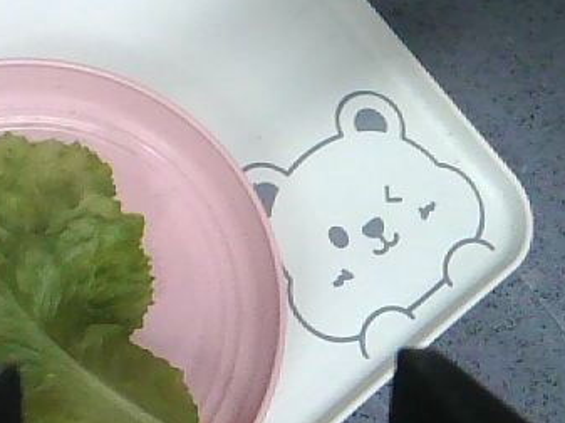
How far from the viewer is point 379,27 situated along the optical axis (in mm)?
417

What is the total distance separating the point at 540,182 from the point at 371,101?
96mm

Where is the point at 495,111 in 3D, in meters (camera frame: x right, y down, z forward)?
(0.108, -0.051, 0.438)

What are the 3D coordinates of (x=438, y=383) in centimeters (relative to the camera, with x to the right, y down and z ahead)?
(1.9, 2.1, 10.7)

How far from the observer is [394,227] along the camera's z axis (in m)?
0.395

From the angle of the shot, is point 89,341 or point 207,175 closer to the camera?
point 89,341

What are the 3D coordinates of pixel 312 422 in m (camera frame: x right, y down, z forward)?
(0.012, 0.089, 0.354)

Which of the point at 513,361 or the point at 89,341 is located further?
the point at 513,361

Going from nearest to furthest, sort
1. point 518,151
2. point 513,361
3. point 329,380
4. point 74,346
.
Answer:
point 74,346, point 329,380, point 513,361, point 518,151

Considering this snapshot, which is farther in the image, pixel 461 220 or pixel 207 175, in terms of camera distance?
pixel 461 220

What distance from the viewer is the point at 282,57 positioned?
405mm

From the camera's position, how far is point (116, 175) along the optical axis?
358 mm

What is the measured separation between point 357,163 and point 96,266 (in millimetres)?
139

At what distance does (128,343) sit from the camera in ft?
1.075

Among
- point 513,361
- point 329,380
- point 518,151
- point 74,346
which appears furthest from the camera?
point 518,151

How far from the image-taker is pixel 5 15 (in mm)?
368

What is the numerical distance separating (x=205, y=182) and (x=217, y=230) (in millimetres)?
23

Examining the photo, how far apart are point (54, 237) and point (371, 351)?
14.8 centimetres

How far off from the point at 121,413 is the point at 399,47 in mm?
224

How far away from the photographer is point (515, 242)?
407 mm

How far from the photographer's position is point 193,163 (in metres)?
0.371

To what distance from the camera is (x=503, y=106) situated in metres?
0.441

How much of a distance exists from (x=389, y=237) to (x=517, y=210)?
6.5cm
